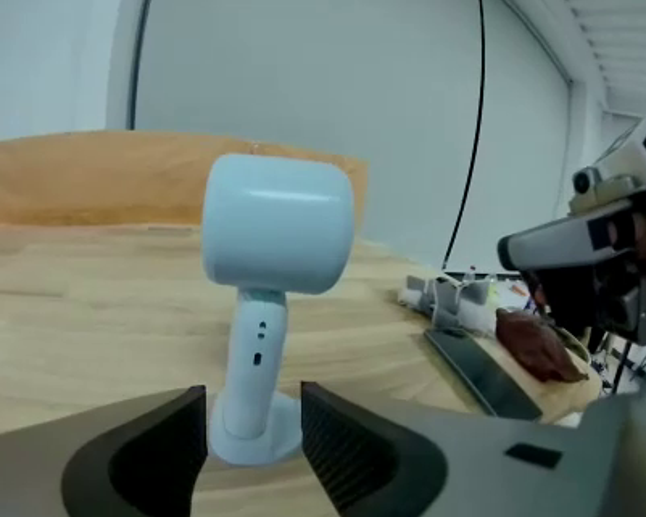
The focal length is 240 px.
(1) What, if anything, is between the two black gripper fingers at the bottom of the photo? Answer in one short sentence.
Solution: The lower part of a pale blue device with a slim handle and a round base is between the fingers.
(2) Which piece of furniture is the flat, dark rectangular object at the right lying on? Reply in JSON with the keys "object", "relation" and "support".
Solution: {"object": "flat dark rectangular object", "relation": "on", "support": "wooden table"}
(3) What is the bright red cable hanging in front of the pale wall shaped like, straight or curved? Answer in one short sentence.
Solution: The cable is black rather than bright red, and it hangs in a gentle curve.
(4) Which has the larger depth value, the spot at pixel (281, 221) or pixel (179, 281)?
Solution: pixel (179, 281)
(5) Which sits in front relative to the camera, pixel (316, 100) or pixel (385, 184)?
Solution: pixel (316, 100)
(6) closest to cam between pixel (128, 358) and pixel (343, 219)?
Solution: pixel (343, 219)
